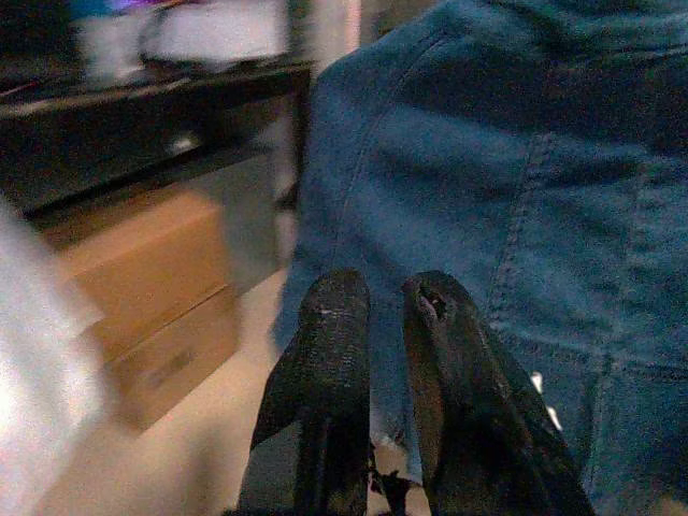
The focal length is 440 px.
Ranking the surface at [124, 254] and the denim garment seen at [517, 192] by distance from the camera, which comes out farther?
surface at [124, 254]
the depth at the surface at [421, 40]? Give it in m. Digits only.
0.264
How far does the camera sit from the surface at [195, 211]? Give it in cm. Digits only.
91.1
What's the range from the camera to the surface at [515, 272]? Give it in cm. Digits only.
24.7
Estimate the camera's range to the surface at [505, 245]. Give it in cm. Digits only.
24.9
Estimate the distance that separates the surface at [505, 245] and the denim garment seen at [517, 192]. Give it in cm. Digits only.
3.0
